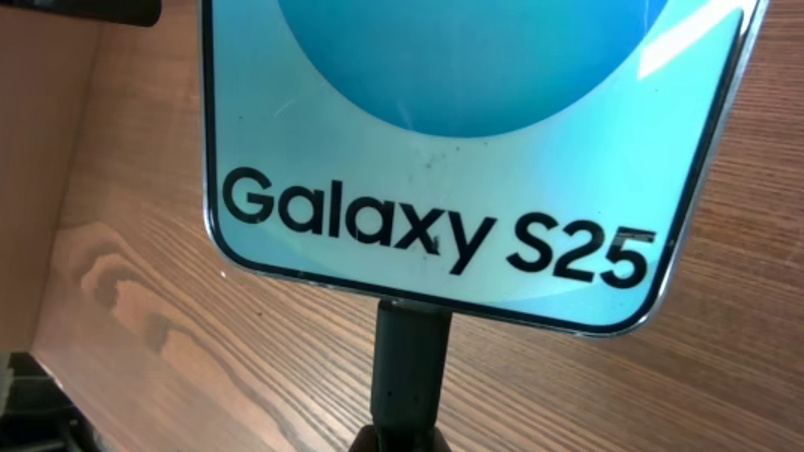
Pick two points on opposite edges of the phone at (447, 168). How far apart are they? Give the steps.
Physical size ~ 6.2 cm
Endpoints: (205, 168), (707, 168)
Size in pixels = 707 - 205 = 502 px
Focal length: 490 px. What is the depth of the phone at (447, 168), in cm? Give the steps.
Depth = focal length * physical size / size in pixels = 490 * 6.2 / 502 = 6.1 cm
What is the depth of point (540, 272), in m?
0.06
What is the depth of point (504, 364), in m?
0.31
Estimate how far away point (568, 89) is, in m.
0.06
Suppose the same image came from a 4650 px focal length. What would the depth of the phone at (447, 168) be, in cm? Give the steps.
Depth = focal length * physical size / size in pixels = 4650 * 6.2 / 502 = 57.4 cm
